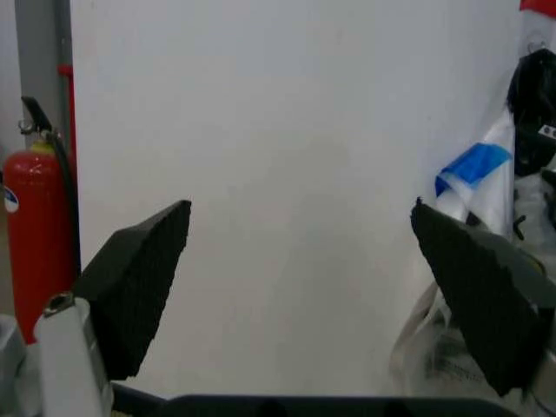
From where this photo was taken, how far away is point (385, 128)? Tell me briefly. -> Depth: 47.0 centimetres.
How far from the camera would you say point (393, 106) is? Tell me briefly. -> 46.4 centimetres, roughly.
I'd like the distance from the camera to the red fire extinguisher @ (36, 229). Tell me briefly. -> Looks like 59.1 centimetres.
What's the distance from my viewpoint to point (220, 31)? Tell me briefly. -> Estimated at 49.3 centimetres.
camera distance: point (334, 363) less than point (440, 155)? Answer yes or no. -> No
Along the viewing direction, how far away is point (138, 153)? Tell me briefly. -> 55.2 centimetres, roughly.
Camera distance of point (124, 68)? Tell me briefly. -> The depth is 53.2 centimetres.
